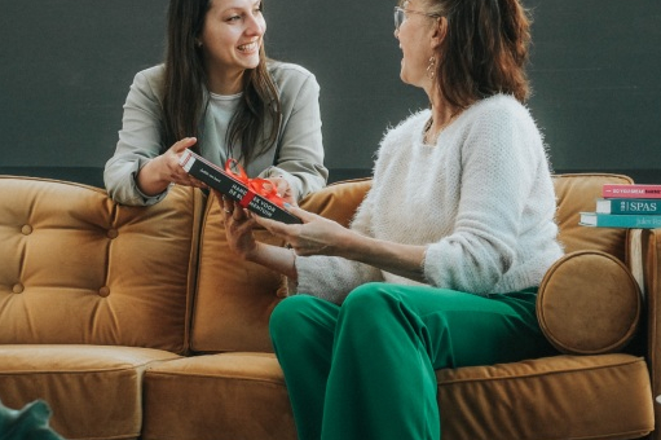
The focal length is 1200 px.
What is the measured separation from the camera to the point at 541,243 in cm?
218

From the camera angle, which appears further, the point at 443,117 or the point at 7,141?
the point at 7,141

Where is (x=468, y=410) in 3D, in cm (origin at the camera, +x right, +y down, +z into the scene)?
(23, 32, 198)

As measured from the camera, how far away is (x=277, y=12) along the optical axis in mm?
3528

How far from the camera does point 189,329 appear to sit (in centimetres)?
262

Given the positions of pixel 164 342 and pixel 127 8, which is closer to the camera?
pixel 164 342

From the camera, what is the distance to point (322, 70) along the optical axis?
3493 millimetres

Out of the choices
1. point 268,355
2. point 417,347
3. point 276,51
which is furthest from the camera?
point 276,51

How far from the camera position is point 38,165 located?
360 centimetres

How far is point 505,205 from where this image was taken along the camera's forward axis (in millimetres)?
2040

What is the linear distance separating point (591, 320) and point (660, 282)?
0.44 feet

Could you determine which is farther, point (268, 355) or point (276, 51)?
point (276, 51)

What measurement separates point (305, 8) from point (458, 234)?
1644mm

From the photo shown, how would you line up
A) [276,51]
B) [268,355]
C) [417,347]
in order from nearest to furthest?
[417,347] → [268,355] → [276,51]

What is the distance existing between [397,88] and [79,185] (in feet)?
3.53

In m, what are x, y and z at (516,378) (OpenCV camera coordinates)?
(0.31, 0.27, 1.98)

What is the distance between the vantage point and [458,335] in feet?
6.53

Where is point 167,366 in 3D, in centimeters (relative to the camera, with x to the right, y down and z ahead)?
(-29, 27, 218)

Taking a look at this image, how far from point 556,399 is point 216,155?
1.13m

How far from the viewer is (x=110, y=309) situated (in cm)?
264

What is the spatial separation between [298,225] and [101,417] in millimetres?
496

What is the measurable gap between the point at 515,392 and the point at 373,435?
0.27m

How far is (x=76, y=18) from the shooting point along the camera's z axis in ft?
11.8
